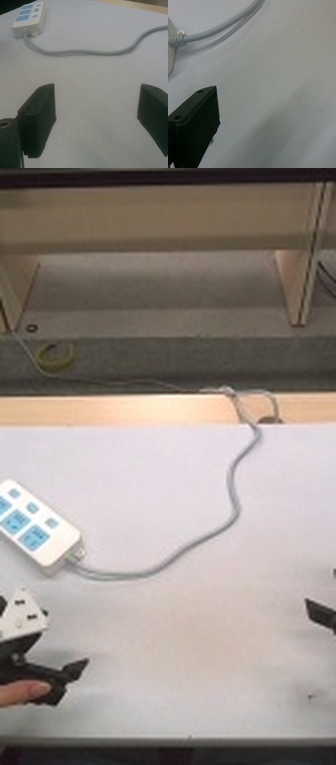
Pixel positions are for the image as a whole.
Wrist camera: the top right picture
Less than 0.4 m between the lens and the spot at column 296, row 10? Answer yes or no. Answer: yes
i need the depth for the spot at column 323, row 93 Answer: approx. 0.153 m
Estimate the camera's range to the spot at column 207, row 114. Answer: approx. 0.084 m
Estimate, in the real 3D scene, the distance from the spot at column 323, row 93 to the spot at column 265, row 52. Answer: approx. 0.076 m
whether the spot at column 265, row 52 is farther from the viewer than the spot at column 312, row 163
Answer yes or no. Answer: yes
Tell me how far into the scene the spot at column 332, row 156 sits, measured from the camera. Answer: approx. 0.130 m
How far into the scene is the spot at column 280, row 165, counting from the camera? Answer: approx. 0.132 m
